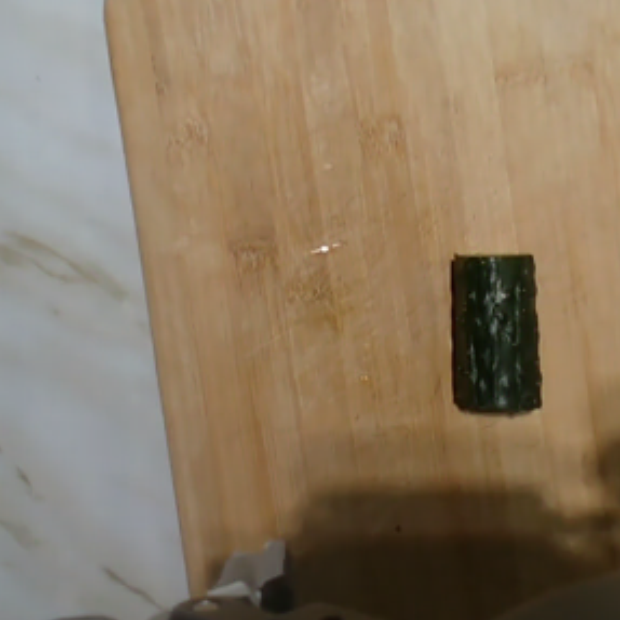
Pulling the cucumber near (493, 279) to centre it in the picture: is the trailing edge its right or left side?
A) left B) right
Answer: B)
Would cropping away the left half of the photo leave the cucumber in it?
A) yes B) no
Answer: A)
